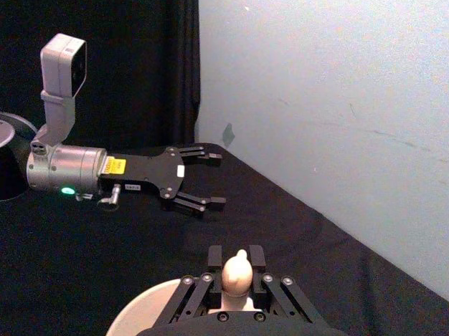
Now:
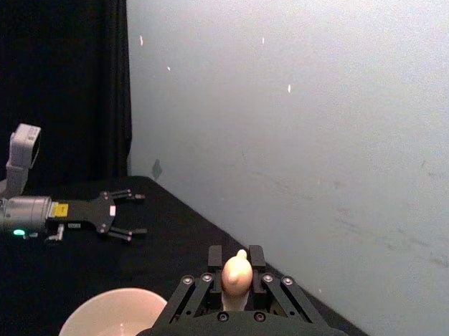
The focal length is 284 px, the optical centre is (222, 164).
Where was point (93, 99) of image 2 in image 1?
[160, 56]
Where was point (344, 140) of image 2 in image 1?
out of view
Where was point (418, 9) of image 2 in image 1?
out of view
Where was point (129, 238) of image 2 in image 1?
[202, 209]
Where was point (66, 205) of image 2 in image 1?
[123, 161]
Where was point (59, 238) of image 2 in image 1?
[114, 201]
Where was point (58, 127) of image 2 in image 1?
[124, 87]
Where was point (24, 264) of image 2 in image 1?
[81, 231]
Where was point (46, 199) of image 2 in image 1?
[98, 151]
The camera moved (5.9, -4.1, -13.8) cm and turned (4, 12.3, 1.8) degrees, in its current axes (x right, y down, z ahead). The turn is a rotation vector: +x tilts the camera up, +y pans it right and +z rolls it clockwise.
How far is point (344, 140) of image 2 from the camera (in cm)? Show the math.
Same point in image 1: out of view, so can't triangulate
Depth ≈ 44.7 cm
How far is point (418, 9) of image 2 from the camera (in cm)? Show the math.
Same point in image 1: out of view, so can't triangulate
Depth ≈ 35.3 cm
